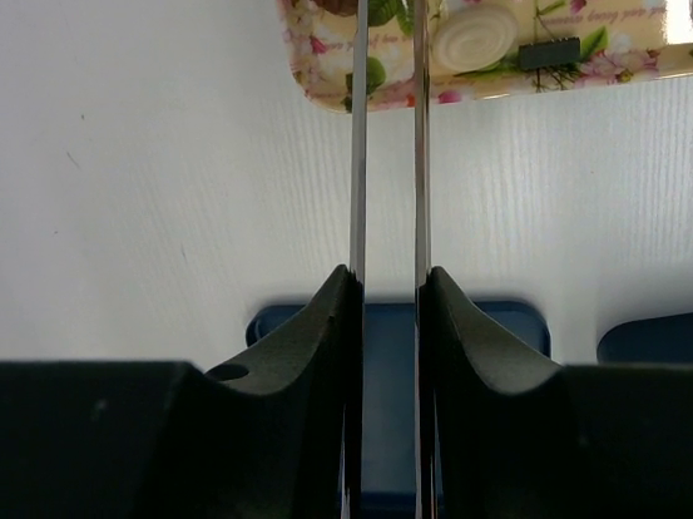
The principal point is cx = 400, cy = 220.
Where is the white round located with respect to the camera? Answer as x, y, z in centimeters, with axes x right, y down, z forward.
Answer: (3.2, -7.8, 21.2)
